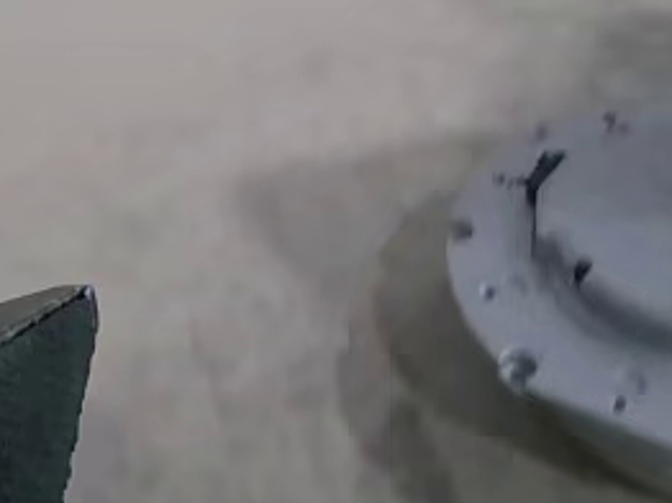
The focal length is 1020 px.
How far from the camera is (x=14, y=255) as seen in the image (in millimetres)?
240

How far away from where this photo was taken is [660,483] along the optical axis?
0.566 ft

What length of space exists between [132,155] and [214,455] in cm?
9.8

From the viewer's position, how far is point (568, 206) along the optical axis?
7.49 inches

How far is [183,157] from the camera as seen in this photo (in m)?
0.264

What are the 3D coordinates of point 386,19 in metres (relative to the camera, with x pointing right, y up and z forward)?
(0.016, 0.071, 0.309)

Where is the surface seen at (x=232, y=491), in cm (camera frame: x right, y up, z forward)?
(-1.9, -4.5, 19.2)

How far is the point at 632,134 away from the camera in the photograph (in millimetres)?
206

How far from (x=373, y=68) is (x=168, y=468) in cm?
14.0

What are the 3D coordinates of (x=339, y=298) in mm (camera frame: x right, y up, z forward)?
(2, -10, 226)

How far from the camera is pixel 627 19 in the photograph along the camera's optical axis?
0.304 m

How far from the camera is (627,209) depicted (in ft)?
0.613

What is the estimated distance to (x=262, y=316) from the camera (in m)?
0.223

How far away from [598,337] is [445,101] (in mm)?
119

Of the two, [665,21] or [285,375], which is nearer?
[285,375]

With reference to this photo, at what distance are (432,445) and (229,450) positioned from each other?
39mm

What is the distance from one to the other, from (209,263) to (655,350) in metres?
0.106

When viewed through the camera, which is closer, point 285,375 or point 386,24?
point 285,375

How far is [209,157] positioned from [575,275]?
4.56 inches

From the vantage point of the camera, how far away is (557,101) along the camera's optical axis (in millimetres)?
274
